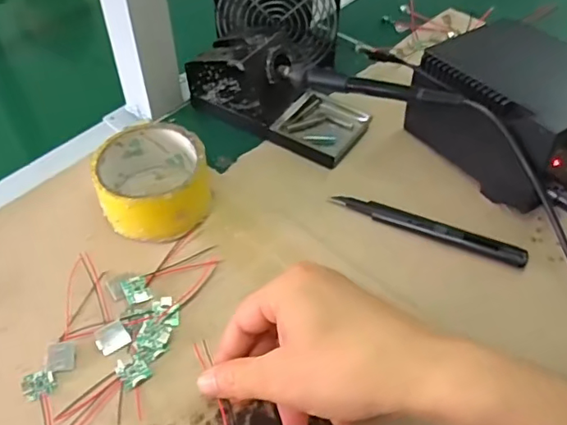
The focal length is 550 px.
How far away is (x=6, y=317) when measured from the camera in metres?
0.374

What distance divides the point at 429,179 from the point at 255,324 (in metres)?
0.226

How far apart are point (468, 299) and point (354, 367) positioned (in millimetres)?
169

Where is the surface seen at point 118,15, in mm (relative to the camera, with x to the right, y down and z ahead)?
(-136, -162, 446)

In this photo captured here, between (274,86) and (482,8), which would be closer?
(274,86)

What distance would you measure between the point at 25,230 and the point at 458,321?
333mm

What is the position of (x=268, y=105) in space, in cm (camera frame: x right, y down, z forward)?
(-1.3, -9.5, 48.3)

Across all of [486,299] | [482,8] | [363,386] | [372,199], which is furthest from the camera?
[482,8]

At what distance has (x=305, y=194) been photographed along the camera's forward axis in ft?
1.479

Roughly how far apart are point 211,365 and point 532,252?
25.6cm

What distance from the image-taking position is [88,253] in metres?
0.398

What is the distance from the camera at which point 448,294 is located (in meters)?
0.402

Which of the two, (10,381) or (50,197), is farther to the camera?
(50,197)

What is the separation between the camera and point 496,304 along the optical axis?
1.311 feet

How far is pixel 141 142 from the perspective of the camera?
1.481 feet

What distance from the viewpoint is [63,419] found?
0.326 metres

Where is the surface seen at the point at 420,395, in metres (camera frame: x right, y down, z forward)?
(0.064, 0.086, 0.258)

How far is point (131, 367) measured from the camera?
0.347 meters

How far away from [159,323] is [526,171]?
0.283 m

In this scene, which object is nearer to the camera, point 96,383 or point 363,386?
point 363,386

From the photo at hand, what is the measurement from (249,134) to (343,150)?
8.9cm

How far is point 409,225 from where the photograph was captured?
1.398 feet

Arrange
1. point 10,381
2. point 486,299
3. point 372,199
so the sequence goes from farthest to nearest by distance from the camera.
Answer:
point 372,199 > point 486,299 > point 10,381
